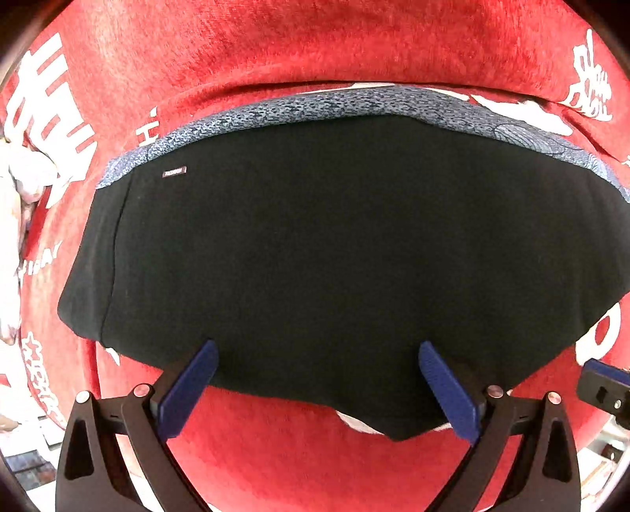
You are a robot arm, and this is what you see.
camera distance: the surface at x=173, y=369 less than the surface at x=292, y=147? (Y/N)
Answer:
Y
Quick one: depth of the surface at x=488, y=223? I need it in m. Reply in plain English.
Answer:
About 0.109 m.
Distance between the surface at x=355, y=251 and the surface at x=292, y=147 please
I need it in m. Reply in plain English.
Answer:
Approximately 0.073 m.
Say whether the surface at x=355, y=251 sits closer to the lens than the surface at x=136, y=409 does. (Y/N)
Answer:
N
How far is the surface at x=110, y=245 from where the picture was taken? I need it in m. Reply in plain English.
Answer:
Around 0.146 m.
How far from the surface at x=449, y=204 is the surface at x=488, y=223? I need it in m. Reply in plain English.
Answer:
Around 0.026 m, point to point.
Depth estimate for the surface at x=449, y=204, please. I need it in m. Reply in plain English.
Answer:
Its depth is about 0.113 m.
